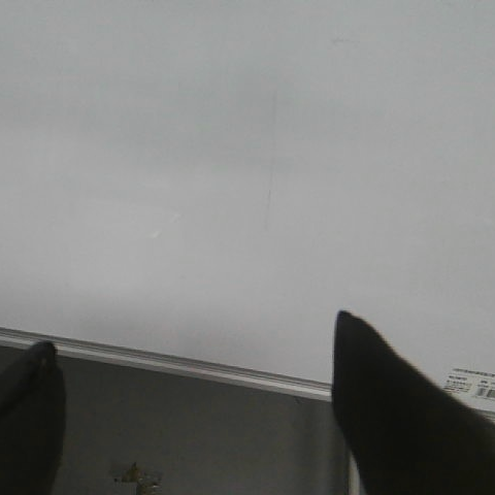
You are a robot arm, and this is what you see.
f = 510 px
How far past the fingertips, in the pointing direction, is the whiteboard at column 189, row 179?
Approximately 20.8 cm
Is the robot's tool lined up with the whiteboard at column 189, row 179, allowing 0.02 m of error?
Yes
